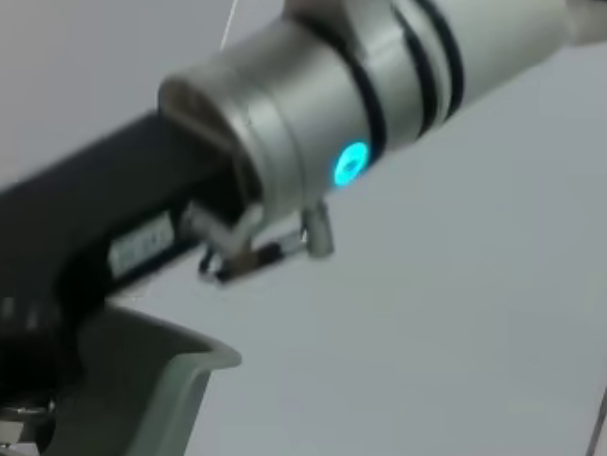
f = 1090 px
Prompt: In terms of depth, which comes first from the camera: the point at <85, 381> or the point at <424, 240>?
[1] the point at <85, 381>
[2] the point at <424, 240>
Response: 1

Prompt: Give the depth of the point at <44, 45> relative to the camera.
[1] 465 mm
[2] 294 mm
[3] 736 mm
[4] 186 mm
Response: 3

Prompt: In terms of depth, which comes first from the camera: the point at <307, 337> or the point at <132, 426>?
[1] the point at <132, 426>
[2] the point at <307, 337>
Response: 1

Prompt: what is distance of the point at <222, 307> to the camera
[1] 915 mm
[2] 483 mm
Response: 1

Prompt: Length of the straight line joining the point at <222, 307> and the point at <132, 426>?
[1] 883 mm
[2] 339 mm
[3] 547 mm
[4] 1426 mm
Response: 3

